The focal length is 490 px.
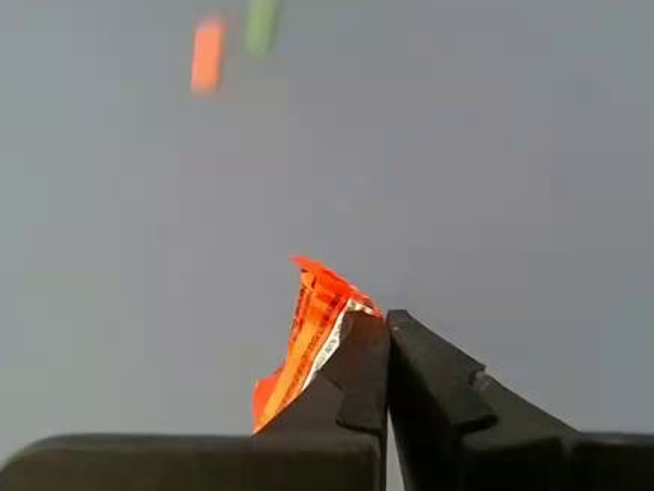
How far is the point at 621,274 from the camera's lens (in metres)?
0.18

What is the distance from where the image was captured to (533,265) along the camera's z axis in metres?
0.19

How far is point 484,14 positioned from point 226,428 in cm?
21.2

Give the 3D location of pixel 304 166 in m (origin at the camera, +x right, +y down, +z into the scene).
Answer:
(-0.010, -0.035, 0.219)

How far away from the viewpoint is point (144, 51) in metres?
0.25

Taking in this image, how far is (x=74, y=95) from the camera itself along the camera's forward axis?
0.25m

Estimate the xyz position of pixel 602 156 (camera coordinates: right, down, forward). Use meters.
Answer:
(0.110, -0.036, 0.191)

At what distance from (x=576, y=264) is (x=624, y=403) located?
55 mm

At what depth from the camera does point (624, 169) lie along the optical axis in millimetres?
188

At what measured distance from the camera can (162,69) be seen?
0.24 metres

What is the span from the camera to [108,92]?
0.819ft

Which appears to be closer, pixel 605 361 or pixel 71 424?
pixel 605 361

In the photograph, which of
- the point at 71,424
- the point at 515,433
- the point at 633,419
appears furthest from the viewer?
the point at 71,424

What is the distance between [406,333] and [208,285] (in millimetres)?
148

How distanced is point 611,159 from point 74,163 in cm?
24.8

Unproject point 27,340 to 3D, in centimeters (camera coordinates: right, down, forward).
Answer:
(-14.7, 4.7, 23.9)

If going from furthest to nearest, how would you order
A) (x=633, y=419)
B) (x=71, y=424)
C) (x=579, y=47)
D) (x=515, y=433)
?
(x=71, y=424) → (x=579, y=47) → (x=633, y=419) → (x=515, y=433)

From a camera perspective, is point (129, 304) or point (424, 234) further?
point (129, 304)

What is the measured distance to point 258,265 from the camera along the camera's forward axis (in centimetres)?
21.7

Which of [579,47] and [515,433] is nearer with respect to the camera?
[515,433]

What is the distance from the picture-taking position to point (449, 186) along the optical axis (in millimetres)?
203

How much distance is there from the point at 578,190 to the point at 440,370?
0.15 m

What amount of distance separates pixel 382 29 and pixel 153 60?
115 mm
